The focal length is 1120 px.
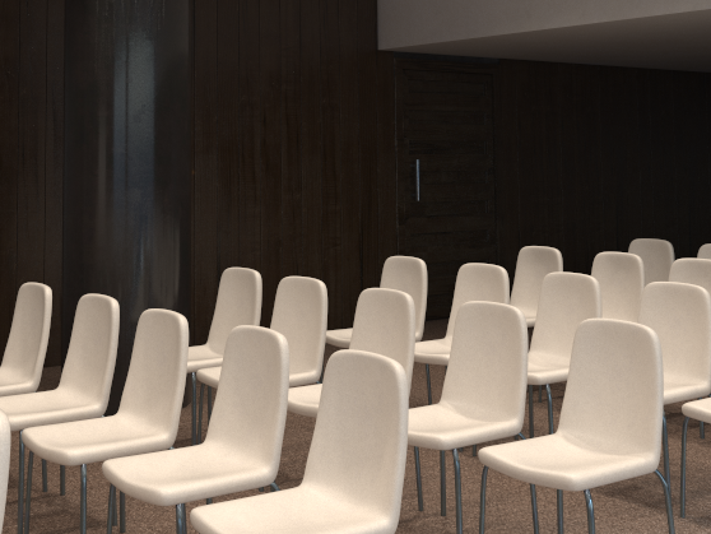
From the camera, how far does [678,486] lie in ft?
18.0

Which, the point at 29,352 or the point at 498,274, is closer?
the point at 29,352

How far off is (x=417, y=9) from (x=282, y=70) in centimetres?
131

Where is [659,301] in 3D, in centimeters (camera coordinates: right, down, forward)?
(144, 14, 561)

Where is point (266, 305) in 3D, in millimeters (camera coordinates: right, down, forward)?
(-730, 308, 9357)

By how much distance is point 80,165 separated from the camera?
655 centimetres

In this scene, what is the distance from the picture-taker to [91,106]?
6491 millimetres

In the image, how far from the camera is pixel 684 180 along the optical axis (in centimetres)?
1300

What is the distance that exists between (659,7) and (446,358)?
10.8ft

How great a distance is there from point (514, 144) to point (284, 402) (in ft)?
25.3

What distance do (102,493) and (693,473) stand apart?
109 inches

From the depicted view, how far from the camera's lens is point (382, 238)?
33.3 ft

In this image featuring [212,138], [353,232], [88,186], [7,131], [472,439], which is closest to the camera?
[472,439]

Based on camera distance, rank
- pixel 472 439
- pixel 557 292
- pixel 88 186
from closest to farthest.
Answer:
1. pixel 472 439
2. pixel 557 292
3. pixel 88 186

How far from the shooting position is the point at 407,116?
10265mm

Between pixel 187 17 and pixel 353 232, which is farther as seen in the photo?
pixel 353 232

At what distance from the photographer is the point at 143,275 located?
6594 mm

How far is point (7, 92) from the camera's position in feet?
25.3

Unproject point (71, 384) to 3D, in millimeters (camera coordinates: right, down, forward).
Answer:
(-1247, 514, 4989)

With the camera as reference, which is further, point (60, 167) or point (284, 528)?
point (60, 167)

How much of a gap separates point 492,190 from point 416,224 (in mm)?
1053

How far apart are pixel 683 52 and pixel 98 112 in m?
6.32

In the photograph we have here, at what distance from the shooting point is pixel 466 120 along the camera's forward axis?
425 inches
